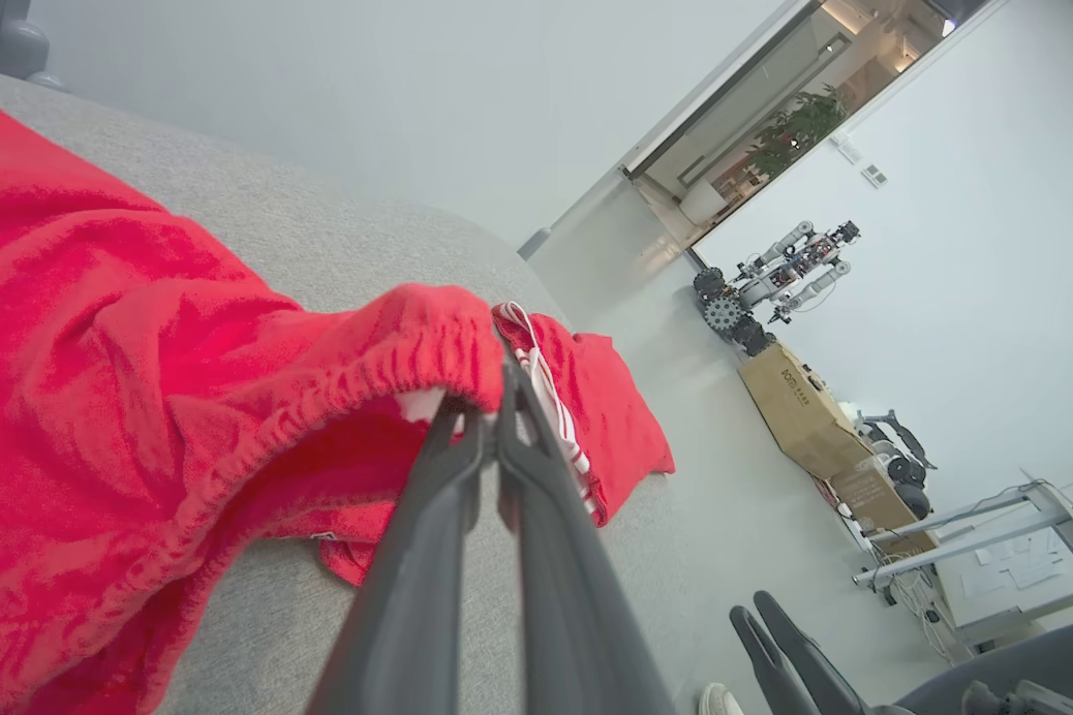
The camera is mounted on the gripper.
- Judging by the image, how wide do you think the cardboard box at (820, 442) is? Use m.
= 0.302
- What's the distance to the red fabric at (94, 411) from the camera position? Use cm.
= 14.7
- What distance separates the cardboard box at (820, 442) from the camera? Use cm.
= 223.1
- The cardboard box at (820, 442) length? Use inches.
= 26.0
